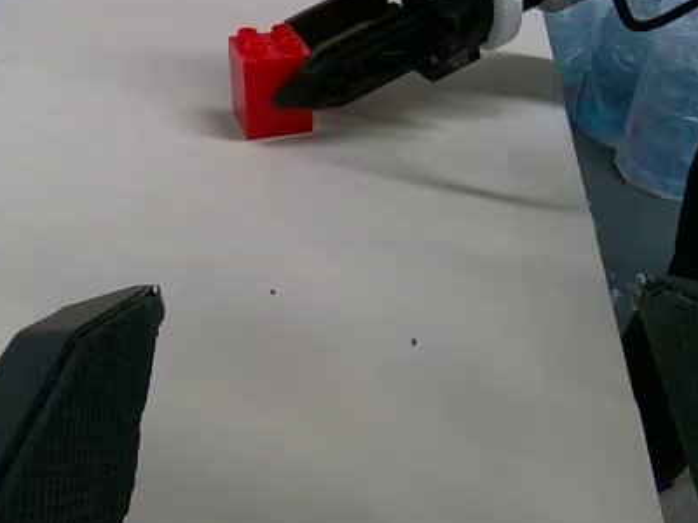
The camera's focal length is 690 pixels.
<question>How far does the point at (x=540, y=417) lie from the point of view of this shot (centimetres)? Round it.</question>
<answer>18cm</answer>
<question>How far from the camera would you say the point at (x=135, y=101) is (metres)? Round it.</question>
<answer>0.33m</answer>
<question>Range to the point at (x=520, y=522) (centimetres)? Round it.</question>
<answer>15cm</answer>
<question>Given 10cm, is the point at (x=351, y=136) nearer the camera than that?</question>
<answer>no</answer>
